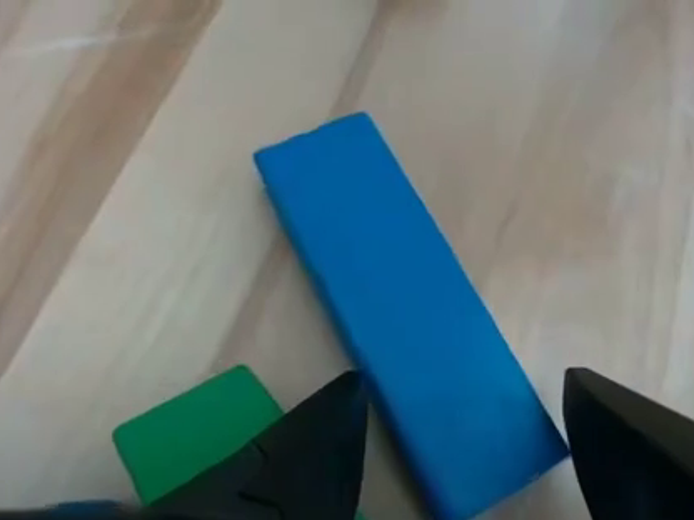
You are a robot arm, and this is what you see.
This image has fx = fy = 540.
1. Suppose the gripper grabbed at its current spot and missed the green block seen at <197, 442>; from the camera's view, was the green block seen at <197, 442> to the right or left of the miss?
Left.
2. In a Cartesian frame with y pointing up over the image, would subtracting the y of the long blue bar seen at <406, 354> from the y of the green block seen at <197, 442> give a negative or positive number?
Negative.
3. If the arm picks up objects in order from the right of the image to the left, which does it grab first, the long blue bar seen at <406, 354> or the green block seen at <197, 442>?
The long blue bar.
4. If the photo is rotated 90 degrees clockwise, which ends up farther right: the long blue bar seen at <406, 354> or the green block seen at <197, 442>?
The long blue bar.
